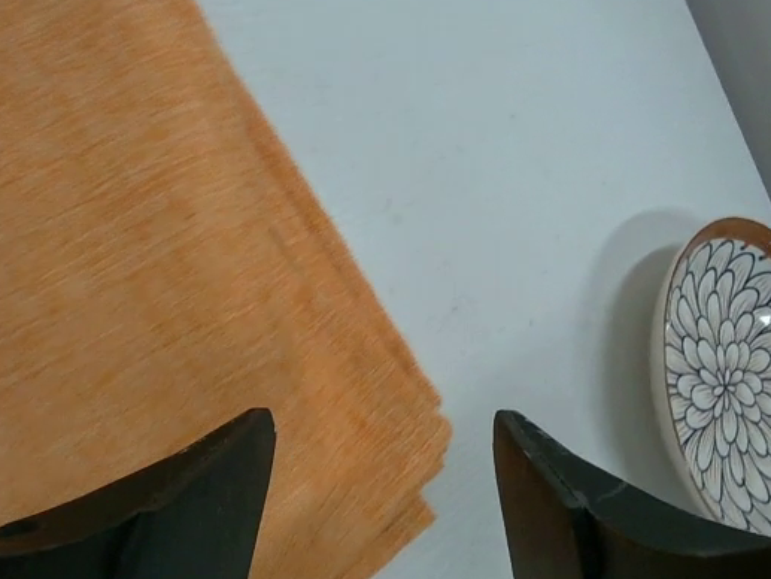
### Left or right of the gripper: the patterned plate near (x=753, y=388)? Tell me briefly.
Should be right.

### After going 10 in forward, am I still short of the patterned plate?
Nope

